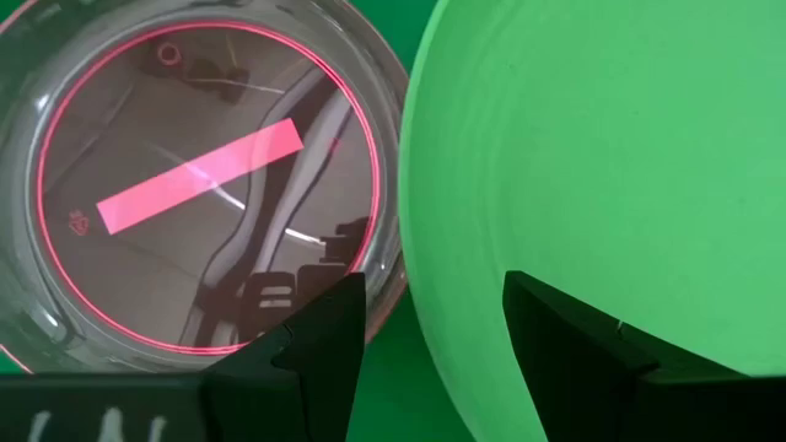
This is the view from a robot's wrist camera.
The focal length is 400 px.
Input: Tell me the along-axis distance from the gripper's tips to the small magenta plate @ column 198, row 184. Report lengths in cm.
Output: 3.7 centimetres
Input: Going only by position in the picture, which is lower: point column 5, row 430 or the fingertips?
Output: point column 5, row 430
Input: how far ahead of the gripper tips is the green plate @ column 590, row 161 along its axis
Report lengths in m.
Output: 0.044 metres
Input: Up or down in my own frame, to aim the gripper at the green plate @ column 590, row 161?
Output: up
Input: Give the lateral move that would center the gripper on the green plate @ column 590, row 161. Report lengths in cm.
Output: right: 5.9 centimetres
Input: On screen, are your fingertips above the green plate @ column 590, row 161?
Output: no
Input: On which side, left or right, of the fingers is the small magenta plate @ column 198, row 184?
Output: left
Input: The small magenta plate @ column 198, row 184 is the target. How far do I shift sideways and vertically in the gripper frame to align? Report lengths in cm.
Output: left: 7.9 centimetres / up: 2.1 centimetres
